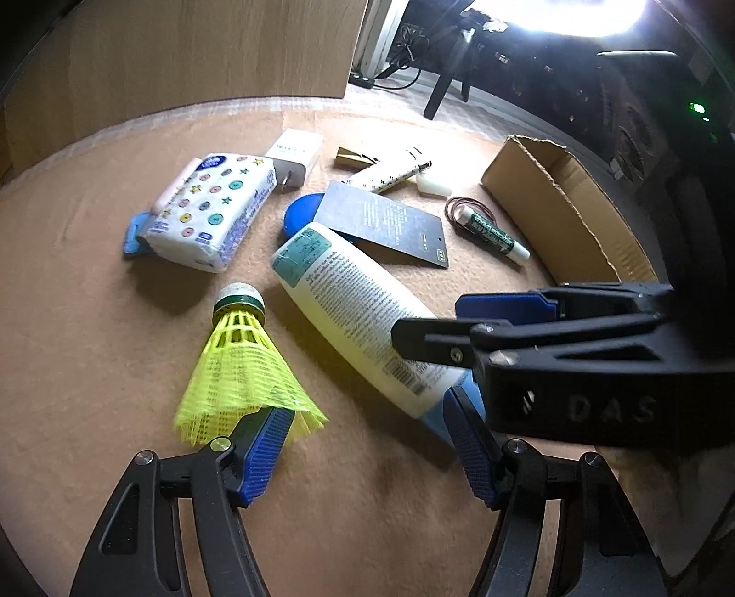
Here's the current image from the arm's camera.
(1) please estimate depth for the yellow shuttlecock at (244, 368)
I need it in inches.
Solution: around 4.3 in
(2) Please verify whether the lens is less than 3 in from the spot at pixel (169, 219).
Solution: no
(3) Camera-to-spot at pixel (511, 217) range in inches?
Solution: around 9.6 in
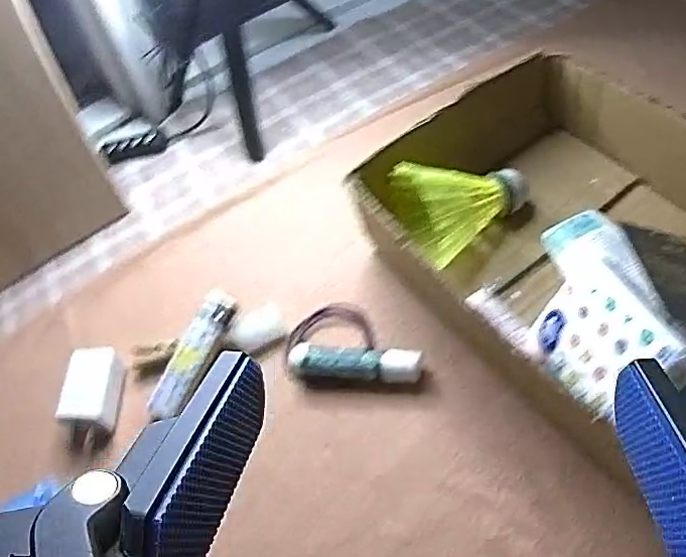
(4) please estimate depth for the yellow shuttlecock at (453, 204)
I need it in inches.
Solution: around 13.5 in
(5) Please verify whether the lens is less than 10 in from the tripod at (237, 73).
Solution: no
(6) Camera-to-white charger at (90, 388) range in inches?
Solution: around 14.1 in
